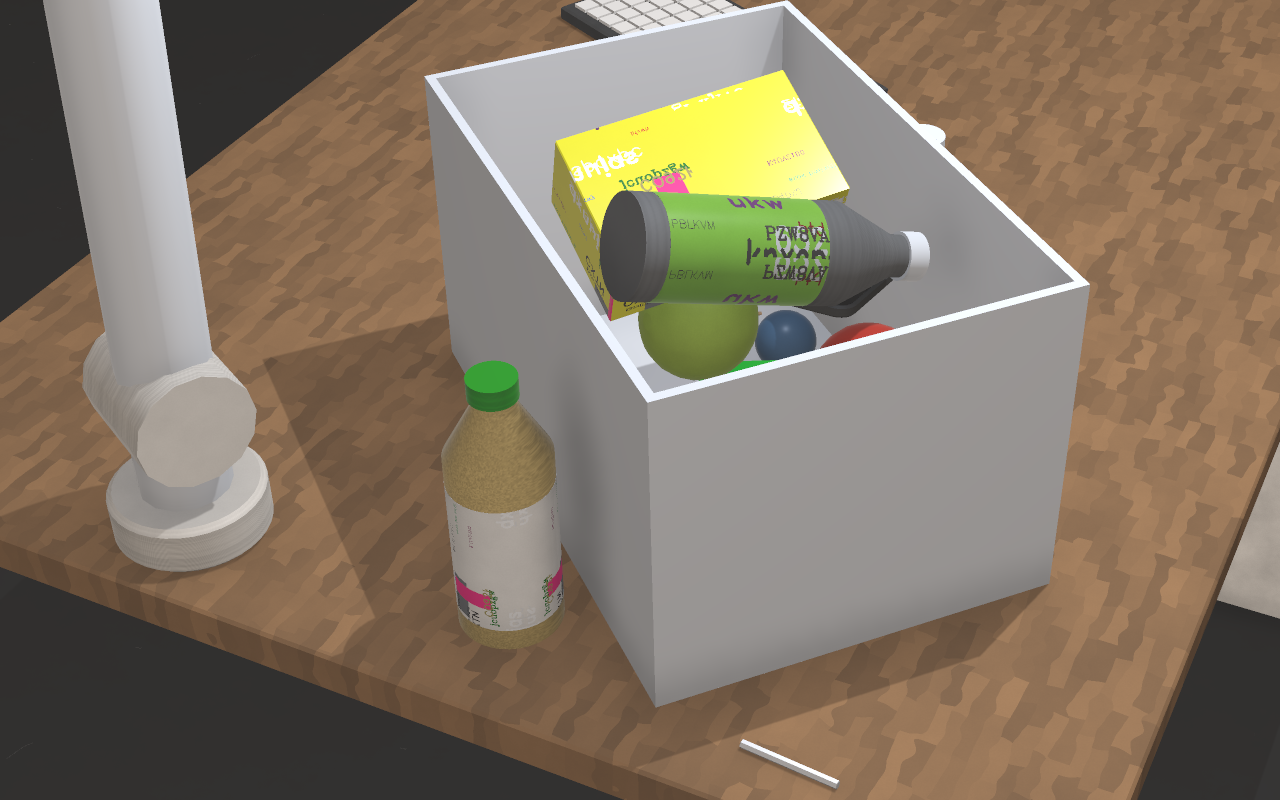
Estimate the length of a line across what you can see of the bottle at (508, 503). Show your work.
Physical span ~ 6.3 cm
Endpoints: (447, 509), (557, 500)
Span in the image = sqrt((557 - 447)**2 + (509 - 500)**2) = 110 px
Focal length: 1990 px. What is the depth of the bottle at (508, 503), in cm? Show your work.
Distance from the camera = focal length * physical span / span in the image = 1990 * 6.3 / 110 = 114.0 cm
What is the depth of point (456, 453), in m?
1.110
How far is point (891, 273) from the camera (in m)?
1.184
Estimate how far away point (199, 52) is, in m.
3.733
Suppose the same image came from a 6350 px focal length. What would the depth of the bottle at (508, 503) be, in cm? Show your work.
Distance from the camera = focal length * physical span / span in the image = 6350 * 6.3 / 110 = 363.7 cm
